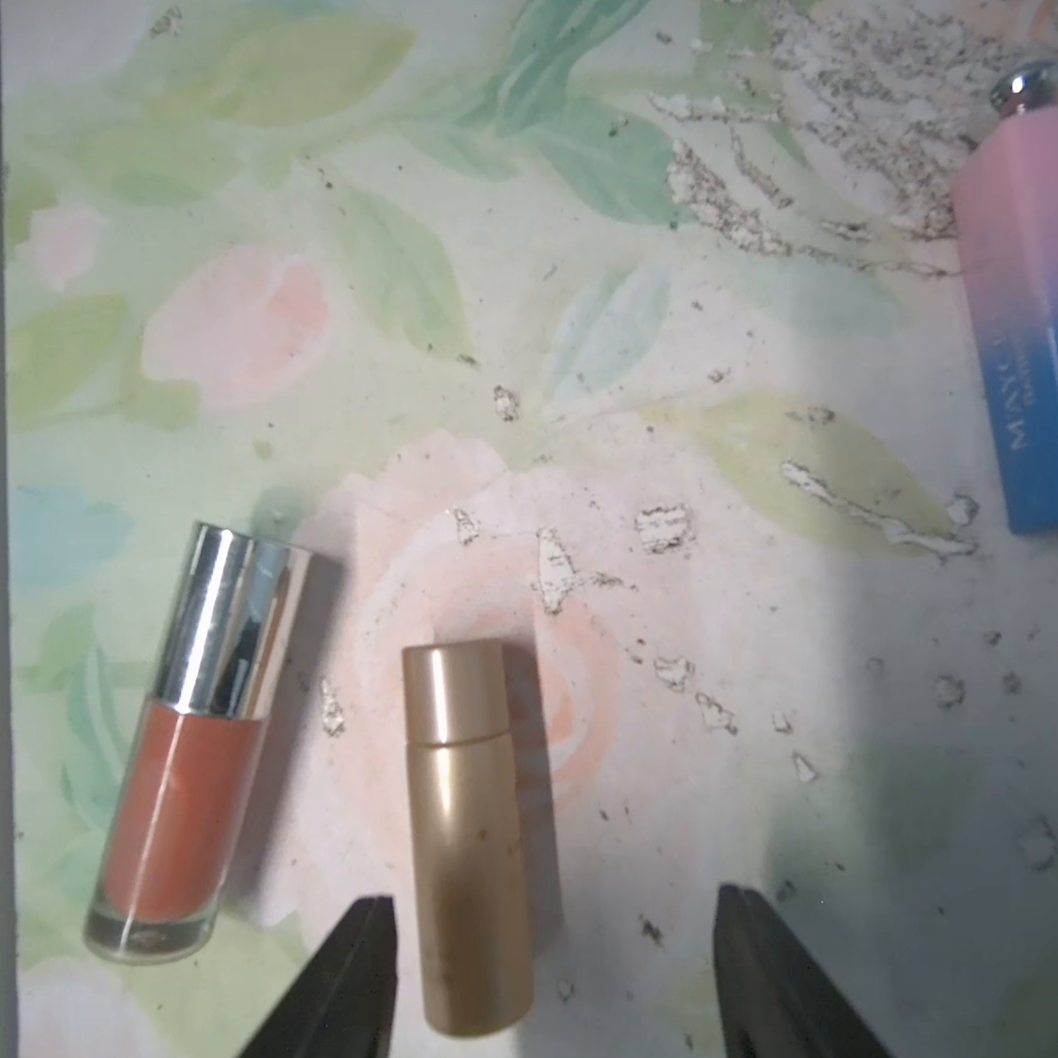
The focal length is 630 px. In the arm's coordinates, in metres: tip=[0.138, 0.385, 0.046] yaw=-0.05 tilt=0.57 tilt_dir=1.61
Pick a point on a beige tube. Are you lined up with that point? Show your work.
Beige tube: pixel (459, 743)
Going straight down, the gripper lands at: (549, 844)
Error right in the image ≈ -0.015 m
Error up in the image ≈ 0.022 m
Image right, in the arm's axes = (cos(yaw), sin(yaw)) = (cos(-0.05), sin(-0.05)) = (0.999, -0.050)
Image up, in the arm's axes = (-sin(yaw), cos(yaw)) = (0.050, 0.999)
Move = error right × image right + error up × image up = -0.015 × (0.999, -0.050) + 0.022 × (0.050, 0.999) = (-0.014, 0.023) m
Target = tip + move = (0.138, 0.385) + (-0.014, 0.023) = (0.124, 0.408) m
Length of the move = √((-0.014)² + 0.023²) = 0.027 m
Lined up (within 0.02 m)? 0.027 ≥ 0.02, so no
